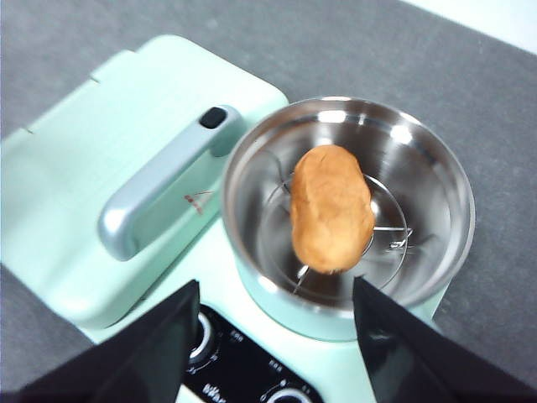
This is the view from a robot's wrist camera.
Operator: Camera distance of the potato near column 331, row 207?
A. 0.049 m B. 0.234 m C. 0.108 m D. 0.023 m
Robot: B
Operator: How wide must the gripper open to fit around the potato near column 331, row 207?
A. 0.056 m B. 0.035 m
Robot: A
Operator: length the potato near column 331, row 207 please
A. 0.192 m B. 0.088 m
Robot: B
